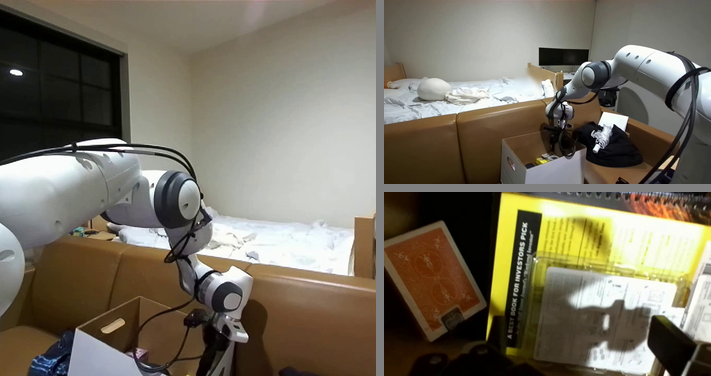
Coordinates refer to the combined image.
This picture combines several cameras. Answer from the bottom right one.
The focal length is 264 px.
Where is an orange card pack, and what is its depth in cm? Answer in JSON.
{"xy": [433, 278], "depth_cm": 25.1}
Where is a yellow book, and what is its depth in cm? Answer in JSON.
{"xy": [568, 238], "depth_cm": 22.6}
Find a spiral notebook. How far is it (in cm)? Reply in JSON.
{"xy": [679, 205], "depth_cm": 22.8}
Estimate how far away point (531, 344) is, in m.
0.240
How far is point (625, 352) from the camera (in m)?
0.240
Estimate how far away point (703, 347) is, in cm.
12.1
